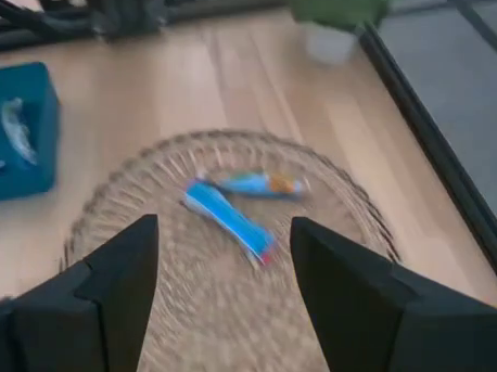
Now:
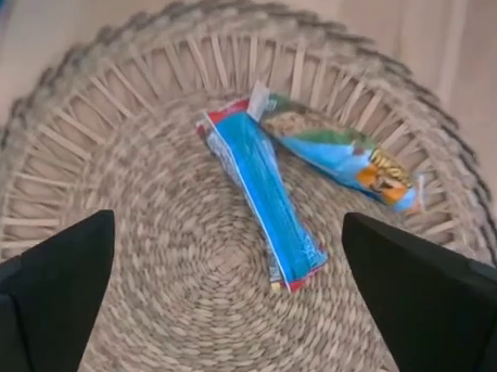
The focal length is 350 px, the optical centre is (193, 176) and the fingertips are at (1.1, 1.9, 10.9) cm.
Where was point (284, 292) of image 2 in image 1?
[263, 268]
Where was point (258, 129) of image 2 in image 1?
[209, 187]
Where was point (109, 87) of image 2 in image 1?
[122, 199]
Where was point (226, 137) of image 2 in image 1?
[194, 196]
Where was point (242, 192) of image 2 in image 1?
[213, 219]
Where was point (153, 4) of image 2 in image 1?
[131, 154]
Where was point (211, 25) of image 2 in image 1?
[166, 153]
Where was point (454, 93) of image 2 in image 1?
[303, 135]
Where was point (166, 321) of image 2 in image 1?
[200, 315]
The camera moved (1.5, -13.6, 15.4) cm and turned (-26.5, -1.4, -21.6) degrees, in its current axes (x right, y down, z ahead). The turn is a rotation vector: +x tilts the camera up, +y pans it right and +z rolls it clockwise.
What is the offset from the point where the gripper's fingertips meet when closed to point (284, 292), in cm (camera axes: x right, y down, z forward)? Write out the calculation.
Match in image 1: (263, 268)
Lens distortion: small
Without the rotation = (263, 268) rotated by (26.5, 1.4, 21.6) degrees = (262, 128)
Shift in y = 128 - 292 = -164 px
Pixels from centre = 128 - 176 = -48 px
Depth = (focal length * move down - pixels from centre * move ahead) / shift = (350 * (-13.6) - (-48) * 15.4) / (-164) = (-4760 - (-739.2)) / (-164) = -4020.8 / (-164) = 24.5 cm
Right of the camera = (x - centre x) * depth / focal length = (284 - 193) * 24.5 / 350 = 6.4 cm
Down from the camera = (y - centre y) * depth / focal length = (292 - 176) * 24.5 / 350 = 8.1 cm
From the fingertips = (right, down, depth) - fingertips = (6.4, 8.1, 24.5) - (1.1, 1.9, 10.9) = (5.3, 6.2, 13.6) cm
Between the fingers? no
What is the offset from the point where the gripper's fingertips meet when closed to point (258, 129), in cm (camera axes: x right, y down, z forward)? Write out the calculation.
Match in image 1: (209, 187)
Lens distortion: small
Without the rotation = (209, 187) rotated by (26.5, 1.4, 21.6) degrees = (246, 27)
Shift in y = 27 - 129 = -102 px
Pixels from centre = 27 - 176 = -149 px
Depth = (focal length * move down - pixels from centre * move ahead) / shift = (350 * (-13.6) - (-149) * 15.4) / (-102) = (-4760 - (-2294.6)) / (-102) = -2465.4 / (-102) = 24.2 cm
Right of the camera = (x - centre x) * depth / focal length = (258 - 193) * 24.2 / 350 = 4.5 cm
Down from the camera = (y - centre y) * depth / focal length = (129 - 176) * 24.2 / 350 = -3.2 cm
From the fingertips = (right, down, depth) - fingertips = (4.5, -3.2, 24.2) - (1.1, 1.9, 10.9) = (3.4, -5.1, 13.3) cm
Between the fingers? no
